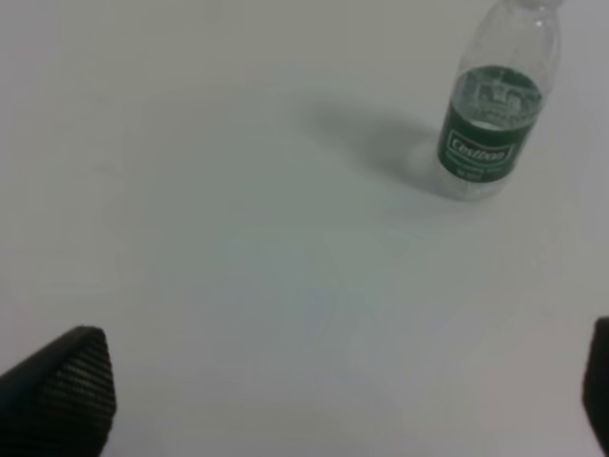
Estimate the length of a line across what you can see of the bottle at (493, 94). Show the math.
Real size ≈ 5.5 cm
Edge pixels: (455, 84), (542, 108)
Apparent size = sqrt((542 - 455)^2 + (108 - 84)^2) = 90 px
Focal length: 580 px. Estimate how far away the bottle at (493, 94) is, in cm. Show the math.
Depth = focal length * real size / apparent size = 580 * 5.5 / 90 = 35.4 cm
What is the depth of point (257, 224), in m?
0.412
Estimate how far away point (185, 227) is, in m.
0.409
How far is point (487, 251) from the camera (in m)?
0.401
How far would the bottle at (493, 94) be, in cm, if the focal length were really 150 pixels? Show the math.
Depth = focal length * real size / apparent size = 150 * 5.5 / 90 = 9.2 cm
